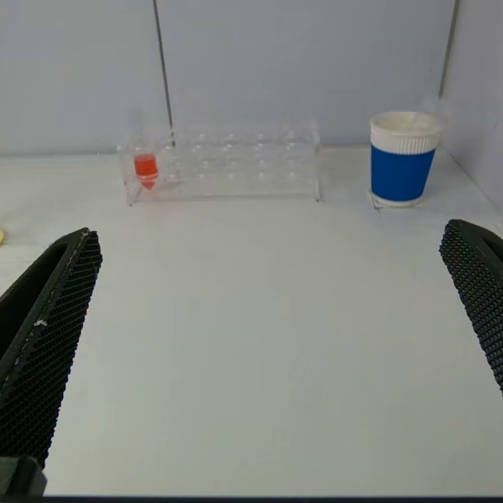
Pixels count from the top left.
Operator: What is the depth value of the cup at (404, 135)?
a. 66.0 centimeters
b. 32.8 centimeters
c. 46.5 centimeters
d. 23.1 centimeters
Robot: c
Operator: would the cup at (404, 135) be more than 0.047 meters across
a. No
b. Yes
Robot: b
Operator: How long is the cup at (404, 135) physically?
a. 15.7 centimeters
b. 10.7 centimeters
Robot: b
